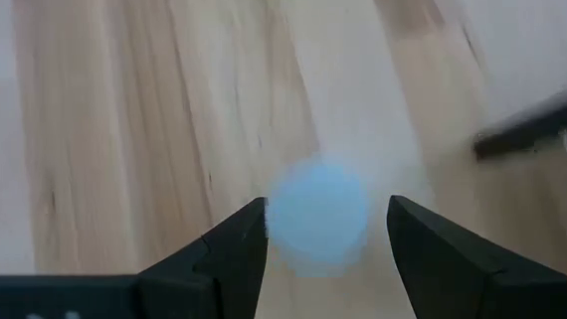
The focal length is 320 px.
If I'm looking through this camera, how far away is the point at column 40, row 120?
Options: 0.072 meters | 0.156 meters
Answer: 0.156 meters
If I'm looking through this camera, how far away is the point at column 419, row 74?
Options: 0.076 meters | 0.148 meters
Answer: 0.148 meters
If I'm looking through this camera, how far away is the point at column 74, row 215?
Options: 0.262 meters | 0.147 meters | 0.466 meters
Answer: 0.147 meters
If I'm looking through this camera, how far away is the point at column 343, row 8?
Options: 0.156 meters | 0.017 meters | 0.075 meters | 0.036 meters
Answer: 0.156 meters
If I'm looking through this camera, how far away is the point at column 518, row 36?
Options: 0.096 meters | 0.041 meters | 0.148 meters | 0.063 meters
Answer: 0.148 meters
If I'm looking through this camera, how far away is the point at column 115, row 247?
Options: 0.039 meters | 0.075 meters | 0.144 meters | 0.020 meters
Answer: 0.144 meters
